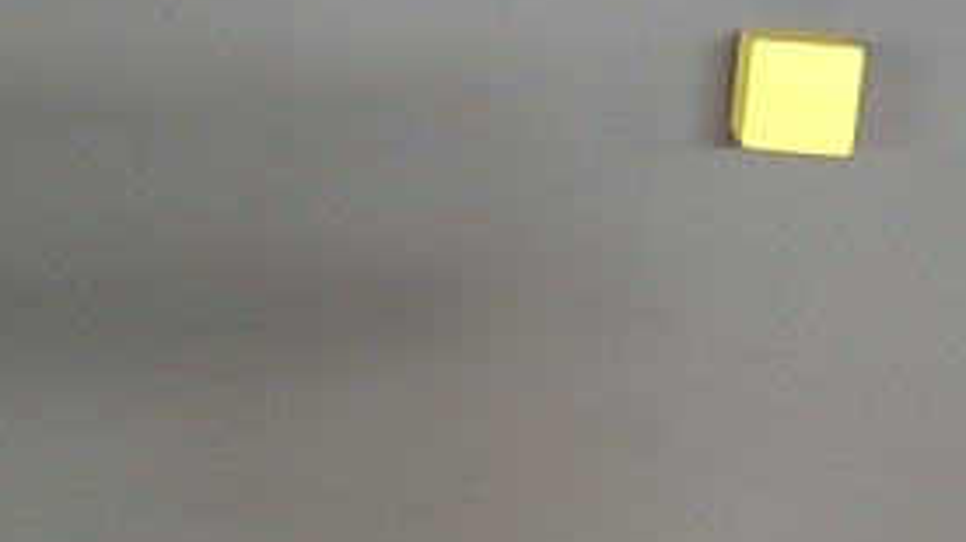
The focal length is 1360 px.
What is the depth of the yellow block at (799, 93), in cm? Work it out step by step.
Real size ≈ 5.4 cm
Endpoints: (738, 86), (859, 100)
Size in the image = sqrt((859 - 738)^2 + (100 - 86)^2) = 122 px
Distance from the camera = focal length * real size / size in the image = 1360 * 5.4 / 122 = 60.2 cm
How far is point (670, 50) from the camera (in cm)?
64.7
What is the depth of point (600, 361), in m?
0.68
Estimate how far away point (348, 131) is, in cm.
65.4
